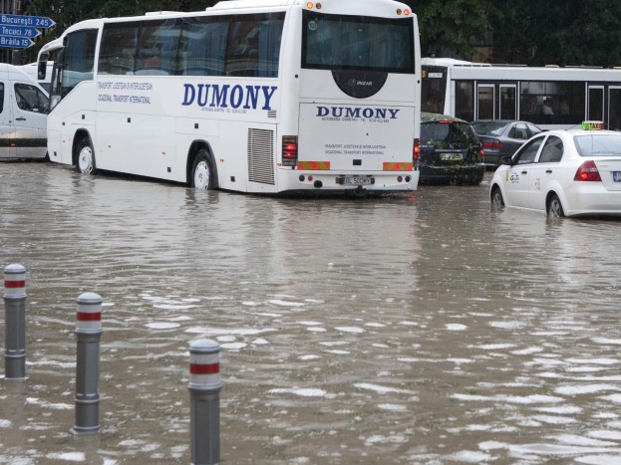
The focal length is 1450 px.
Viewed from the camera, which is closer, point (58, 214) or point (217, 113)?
point (58, 214)

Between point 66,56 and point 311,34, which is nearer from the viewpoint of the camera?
point 311,34

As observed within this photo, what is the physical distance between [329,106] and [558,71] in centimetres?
1827

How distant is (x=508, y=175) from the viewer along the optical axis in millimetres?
23454

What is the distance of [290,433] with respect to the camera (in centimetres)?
736

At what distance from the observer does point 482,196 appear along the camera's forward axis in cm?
2707

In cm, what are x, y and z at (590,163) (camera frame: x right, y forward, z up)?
(404, 2083, 99)

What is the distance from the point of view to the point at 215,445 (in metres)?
5.42

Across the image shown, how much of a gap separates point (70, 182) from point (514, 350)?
2008cm

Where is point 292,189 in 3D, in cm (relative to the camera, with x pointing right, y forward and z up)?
(-31, 2480, 73)

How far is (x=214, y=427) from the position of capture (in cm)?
538

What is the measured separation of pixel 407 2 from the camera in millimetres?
49456

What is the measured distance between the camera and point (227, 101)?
26002 mm

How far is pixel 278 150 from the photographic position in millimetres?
24640

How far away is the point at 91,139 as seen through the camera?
105 ft

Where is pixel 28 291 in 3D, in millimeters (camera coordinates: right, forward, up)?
(-2456, 12751, -512)

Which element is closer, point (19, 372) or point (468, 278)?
point (19, 372)

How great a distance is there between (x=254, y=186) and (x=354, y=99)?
232 cm

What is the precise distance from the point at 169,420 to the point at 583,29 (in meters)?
46.5

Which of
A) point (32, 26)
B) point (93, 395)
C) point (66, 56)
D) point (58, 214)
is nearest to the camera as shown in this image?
point (93, 395)

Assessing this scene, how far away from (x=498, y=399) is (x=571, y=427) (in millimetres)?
768

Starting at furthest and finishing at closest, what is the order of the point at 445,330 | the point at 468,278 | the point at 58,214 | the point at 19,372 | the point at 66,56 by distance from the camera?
the point at 66,56
the point at 58,214
the point at 468,278
the point at 445,330
the point at 19,372

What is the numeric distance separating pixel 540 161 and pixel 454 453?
15.8 m
